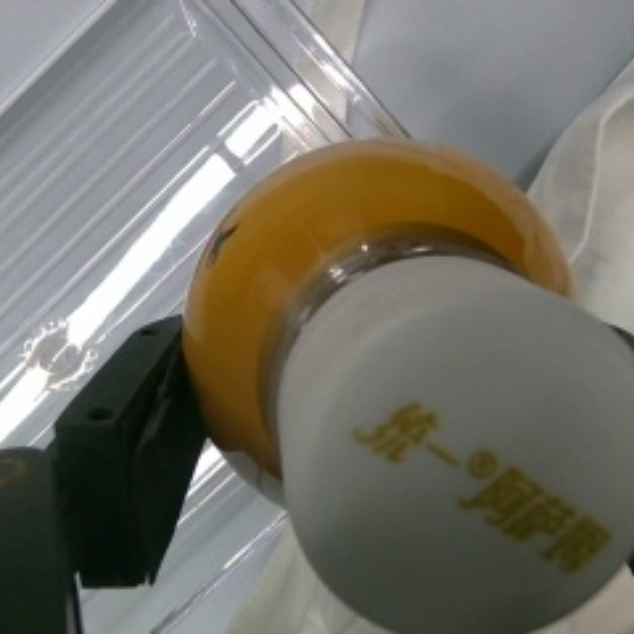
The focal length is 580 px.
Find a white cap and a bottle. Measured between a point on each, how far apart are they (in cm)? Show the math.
White cap: pixel (468, 416), depth ≈ 5.3 cm
Bottle: pixel (429, 402), depth ≈ 5.3 cm
Difference across the image ≈ 0.4 cm
Depth difference = 5.3 - 5.3 = 0.0 cm
Straight-line distance = √(difference across the image² + depth difference²) = √(0.4² + 0.0²) = 0.4 cm
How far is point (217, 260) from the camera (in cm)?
8.0
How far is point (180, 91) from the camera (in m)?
0.204
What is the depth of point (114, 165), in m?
0.206
